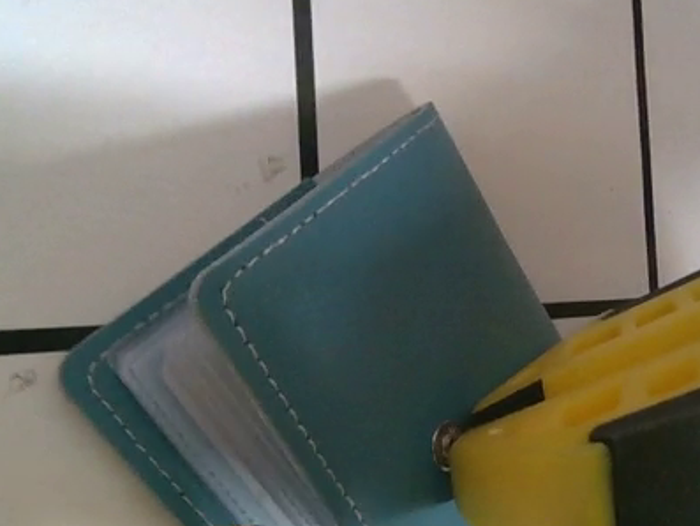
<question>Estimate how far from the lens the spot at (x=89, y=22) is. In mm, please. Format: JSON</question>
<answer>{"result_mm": 121}</answer>
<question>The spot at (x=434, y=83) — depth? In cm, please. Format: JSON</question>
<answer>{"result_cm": 15.4}</answer>
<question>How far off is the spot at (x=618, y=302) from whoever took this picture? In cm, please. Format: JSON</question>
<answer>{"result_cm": 17.6}</answer>
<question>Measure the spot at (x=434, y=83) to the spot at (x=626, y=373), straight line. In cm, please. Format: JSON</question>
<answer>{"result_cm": 7.9}</answer>
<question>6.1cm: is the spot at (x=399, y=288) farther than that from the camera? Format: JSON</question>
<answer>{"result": true}</answer>
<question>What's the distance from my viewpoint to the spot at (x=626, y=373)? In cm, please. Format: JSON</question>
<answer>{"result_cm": 10.3}</answer>
